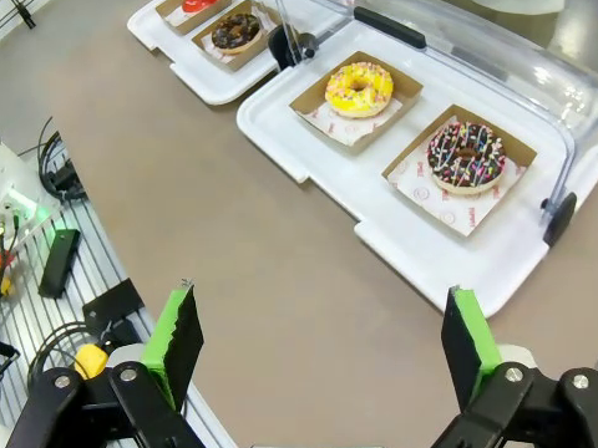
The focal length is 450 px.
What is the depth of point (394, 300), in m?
0.47
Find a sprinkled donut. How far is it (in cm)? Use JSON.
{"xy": [465, 152], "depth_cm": 49.8}
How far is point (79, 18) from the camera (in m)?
3.12
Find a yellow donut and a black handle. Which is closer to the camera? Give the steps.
Yellow donut: at (360, 88), depth ≈ 62.3 cm
Black handle: at (388, 26), depth ≈ 41.9 cm
Compare the depths: 41.9 < 62.3
Closer to the camera: black handle
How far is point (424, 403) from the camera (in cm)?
39.5
